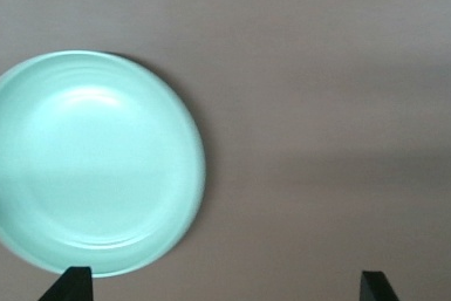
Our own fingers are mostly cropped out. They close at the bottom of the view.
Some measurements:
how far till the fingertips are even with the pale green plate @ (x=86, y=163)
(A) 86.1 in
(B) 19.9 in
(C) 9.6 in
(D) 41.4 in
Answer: C
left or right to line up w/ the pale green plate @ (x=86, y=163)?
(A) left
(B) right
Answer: A
